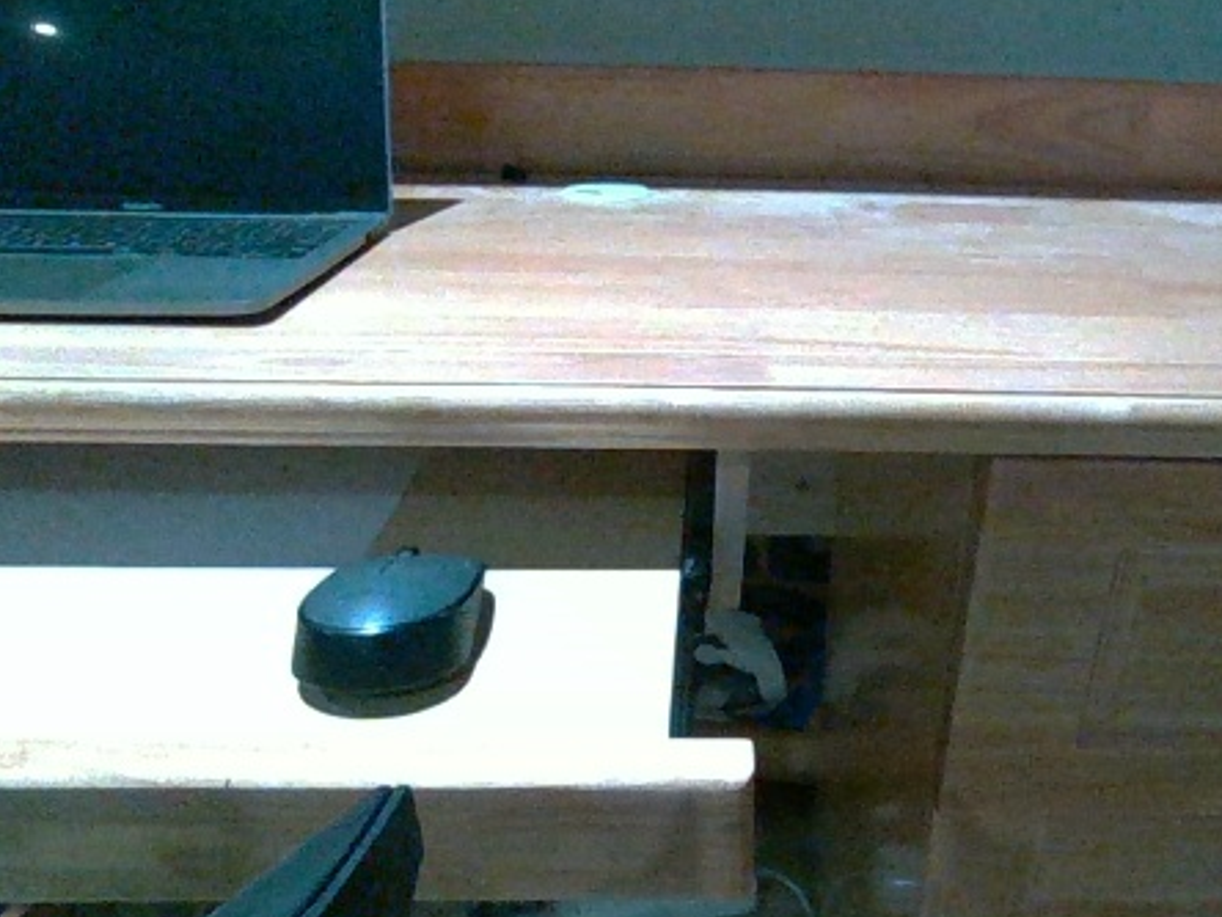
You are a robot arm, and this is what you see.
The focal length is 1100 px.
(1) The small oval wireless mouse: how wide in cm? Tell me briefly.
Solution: Width-wise, the small oval wireless mouse comes in at 6.0 centimetres.
